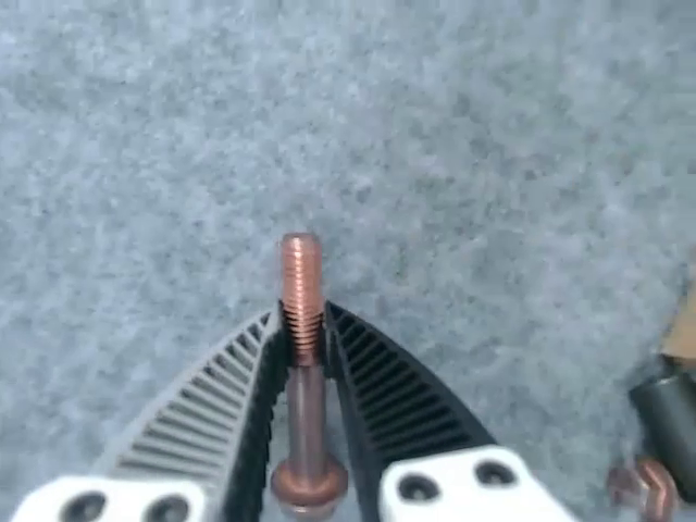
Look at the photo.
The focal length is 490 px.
How far is it from the black sleeve near (666, 405) over to the spot at pixel (462, 37)?
A. 5 inches
B. 3 inches
Answer: A.
the depth at the black sleeve near (666, 405)?
A. 6 inches
B. 3 inches
Answer: A.
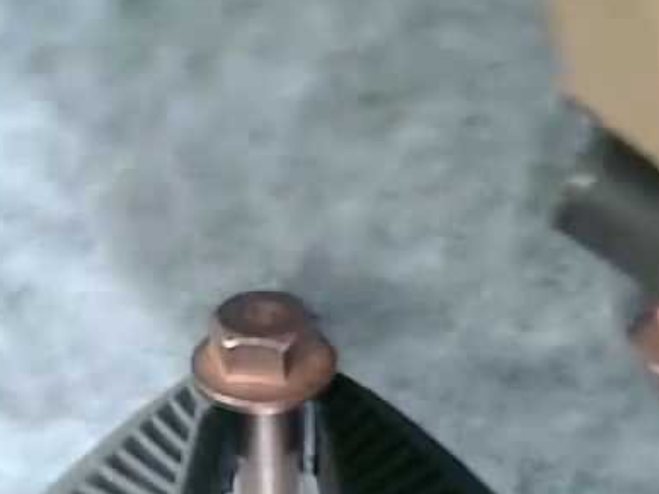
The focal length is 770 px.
the depth at the copper-coloured hex-head metal bolt near (264, 346)?
A. 1 inch
B. 2 inches
C. 4 inches
Answer: C.
